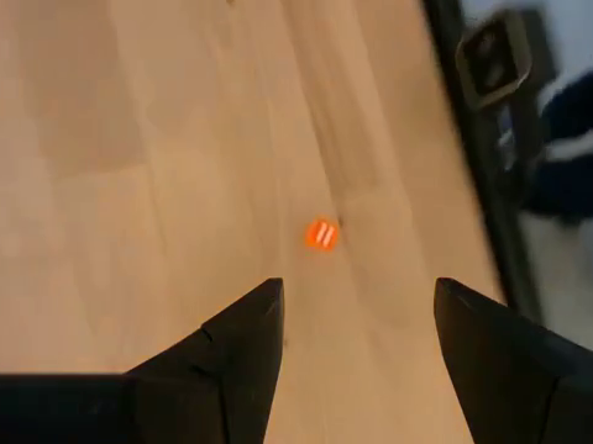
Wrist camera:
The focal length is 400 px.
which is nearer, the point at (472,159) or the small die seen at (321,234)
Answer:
The small die seen at (321,234) is nearer.
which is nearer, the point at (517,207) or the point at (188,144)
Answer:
The point at (188,144) is nearer.
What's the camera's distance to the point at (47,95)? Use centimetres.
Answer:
Estimated at 21.7 centimetres.
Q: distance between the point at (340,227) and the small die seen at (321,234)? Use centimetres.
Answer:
Looks like 1.6 centimetres.
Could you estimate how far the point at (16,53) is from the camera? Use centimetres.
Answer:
Close to 21.6 centimetres.
